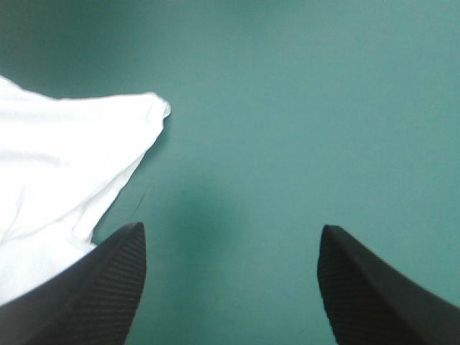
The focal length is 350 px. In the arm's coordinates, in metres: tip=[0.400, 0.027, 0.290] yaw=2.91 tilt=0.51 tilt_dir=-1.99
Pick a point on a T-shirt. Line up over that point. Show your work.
T-shirt: at (72, 159)
Where the gripper would land: (205, 222)
Gap right in the picture: about -0.119 m
Gap up in the picture: about 0.053 m
Picture right, in the arm's axes = (cos(yaw), sin(yaw)) = (cos(2.91), sin(2.91)) = (-0.973, 0.230)
Picture up, in the arm's axes = (-sin(yaw), cos(yaw)) = (-0.230, -0.973)
Move = gap right * picture right + gap up * picture up = -0.119 * (-0.973, 0.230) + 0.053 * (-0.230, -0.973) = (0.104, -0.079) m
New position = tip + move = (0.400, 0.027) + (0.104, -0.079) = (0.504, -0.052) m
Length of the move = sqrt(0.104^2 + (-0.079)^2) = 0.131 m
Lined up before moving (within 0.02 m)? 0.131 >= 0.02, so no
